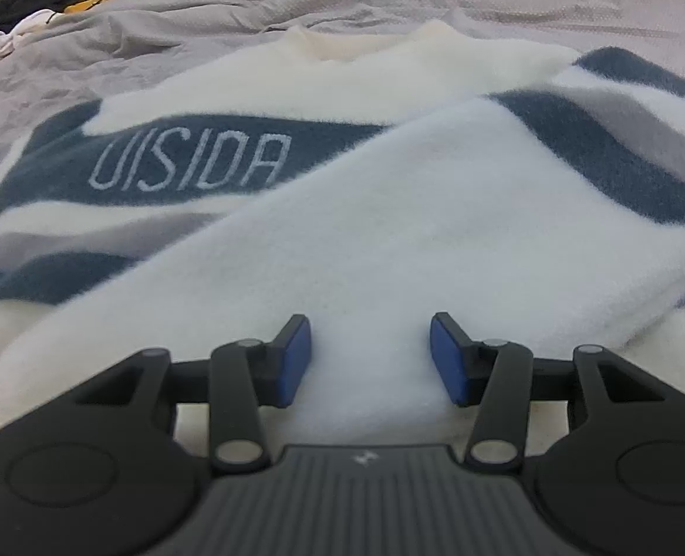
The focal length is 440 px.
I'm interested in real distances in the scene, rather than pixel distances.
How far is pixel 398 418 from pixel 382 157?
0.391 ft

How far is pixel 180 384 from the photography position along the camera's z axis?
0.293ft

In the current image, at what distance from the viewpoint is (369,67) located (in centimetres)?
33.6

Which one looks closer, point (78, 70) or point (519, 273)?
point (519, 273)

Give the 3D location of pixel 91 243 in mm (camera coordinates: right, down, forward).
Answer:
(-133, -14, 203)

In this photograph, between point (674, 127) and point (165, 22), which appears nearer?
point (674, 127)

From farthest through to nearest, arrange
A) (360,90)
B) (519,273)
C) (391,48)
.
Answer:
(391,48)
(360,90)
(519,273)

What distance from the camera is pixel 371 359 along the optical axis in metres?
0.130

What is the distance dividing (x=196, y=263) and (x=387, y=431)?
10.6cm

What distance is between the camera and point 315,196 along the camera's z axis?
0.609 ft

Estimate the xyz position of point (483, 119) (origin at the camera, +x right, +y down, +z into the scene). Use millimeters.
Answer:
(70, -78, 197)

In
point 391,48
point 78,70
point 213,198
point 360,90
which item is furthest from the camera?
point 78,70

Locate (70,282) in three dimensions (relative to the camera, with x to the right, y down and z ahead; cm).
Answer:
(-13.5, 0.6, 18.6)

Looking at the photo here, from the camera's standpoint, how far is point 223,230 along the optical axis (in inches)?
7.20

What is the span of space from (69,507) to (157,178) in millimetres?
244

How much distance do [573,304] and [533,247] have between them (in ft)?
0.105

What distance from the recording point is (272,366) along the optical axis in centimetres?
9.9

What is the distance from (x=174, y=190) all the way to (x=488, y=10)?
1.705ft

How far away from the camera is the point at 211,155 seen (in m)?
0.266

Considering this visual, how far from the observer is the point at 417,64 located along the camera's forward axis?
0.326m

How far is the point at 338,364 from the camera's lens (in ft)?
0.430

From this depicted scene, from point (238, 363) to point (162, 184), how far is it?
0.657ft

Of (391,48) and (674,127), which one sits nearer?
(674,127)
